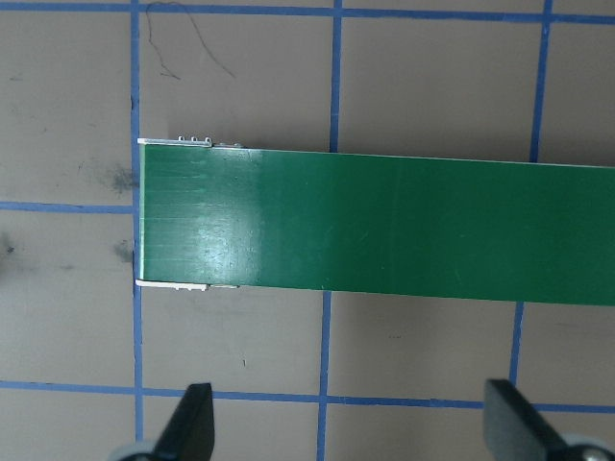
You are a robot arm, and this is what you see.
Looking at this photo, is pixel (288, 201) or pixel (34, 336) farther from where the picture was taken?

Pixel (34, 336).

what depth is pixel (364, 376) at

57.0 centimeters.

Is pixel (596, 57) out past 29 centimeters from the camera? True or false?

True.

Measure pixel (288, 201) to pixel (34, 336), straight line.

38.9 centimeters.

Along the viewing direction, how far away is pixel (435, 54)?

52.7 centimeters.

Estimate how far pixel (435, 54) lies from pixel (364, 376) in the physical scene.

40.7 centimeters.

